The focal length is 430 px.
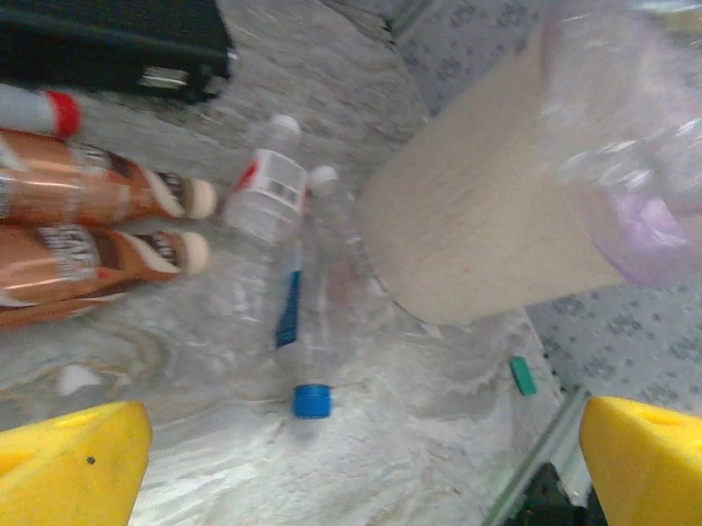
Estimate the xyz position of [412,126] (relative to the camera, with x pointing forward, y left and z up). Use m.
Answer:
(0.670, -0.088, 0.214)

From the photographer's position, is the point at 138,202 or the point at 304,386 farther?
the point at 304,386

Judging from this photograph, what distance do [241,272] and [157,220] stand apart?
0.080 meters

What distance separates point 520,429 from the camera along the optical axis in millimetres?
558

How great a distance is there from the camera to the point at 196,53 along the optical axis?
13.81 inches

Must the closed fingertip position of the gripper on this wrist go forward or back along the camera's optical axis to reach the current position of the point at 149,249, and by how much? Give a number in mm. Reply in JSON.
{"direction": "forward", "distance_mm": 196}

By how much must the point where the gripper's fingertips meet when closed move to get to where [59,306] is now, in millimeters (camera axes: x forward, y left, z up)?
(146, 168, 11)

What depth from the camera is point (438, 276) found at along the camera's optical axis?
43.5 centimetres

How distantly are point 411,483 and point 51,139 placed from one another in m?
0.404

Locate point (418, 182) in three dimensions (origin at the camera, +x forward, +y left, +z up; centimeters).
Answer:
(41.6, -6.0, 7.8)

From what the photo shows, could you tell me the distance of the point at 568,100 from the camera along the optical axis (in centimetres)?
28.5

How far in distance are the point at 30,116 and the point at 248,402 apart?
0.822ft

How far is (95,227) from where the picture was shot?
0.886 ft

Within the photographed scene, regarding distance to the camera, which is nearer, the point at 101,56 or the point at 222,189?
the point at 101,56

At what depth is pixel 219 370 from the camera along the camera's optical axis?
0.331m

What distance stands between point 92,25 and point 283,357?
0.286 metres

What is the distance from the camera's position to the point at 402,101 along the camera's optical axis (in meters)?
0.677

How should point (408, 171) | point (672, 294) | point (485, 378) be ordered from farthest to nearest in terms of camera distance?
point (672, 294) → point (485, 378) → point (408, 171)

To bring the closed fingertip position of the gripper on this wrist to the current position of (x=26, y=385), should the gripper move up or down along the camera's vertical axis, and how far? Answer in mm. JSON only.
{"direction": "down", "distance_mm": 37}

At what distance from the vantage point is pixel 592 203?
0.288 metres

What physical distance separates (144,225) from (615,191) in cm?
33.8

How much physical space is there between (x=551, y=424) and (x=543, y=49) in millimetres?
513

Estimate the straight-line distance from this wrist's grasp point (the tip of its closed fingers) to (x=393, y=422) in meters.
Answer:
0.355

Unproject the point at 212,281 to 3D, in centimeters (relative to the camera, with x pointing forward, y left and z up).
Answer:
(35.5, 11.9, -1.4)

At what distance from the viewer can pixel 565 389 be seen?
71.2cm

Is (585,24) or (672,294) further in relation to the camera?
(672,294)

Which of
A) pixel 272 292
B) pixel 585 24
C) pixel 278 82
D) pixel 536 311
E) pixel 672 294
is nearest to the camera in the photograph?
pixel 585 24
